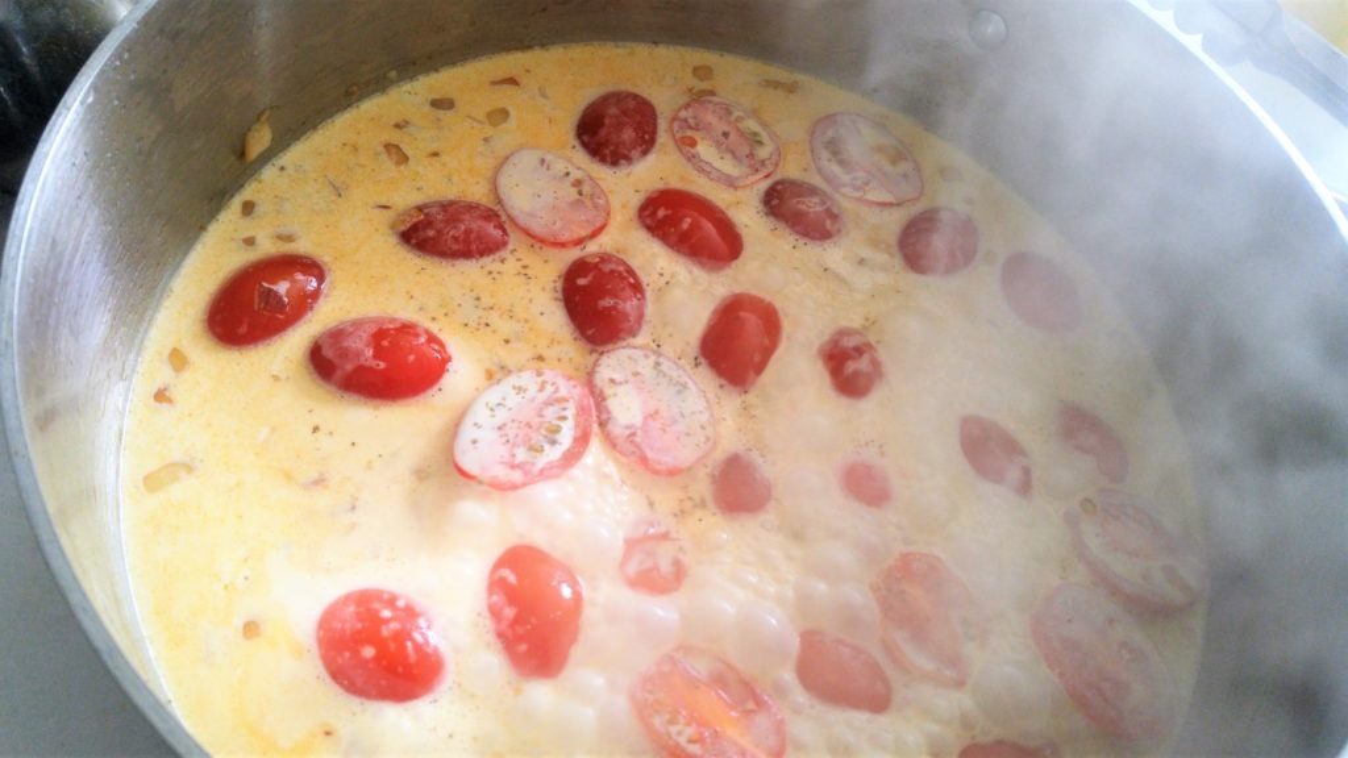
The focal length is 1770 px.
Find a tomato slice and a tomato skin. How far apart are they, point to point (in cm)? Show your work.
Tomato slice: at (1105, 662), depth ≈ 34.5 cm
Tomato skin: at (381, 358), depth ≈ 34.6 cm
Gap across the image ≈ 15.3 cm
Depth gap = 34.6 − 34.5 = 0.1 cm
Straight-line distance = √(gap across the image² + depth gap²) = √(15.3² + 0.1²) = 15.3 cm
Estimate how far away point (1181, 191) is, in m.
0.38
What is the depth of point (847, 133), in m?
0.41
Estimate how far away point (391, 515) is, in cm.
33.5
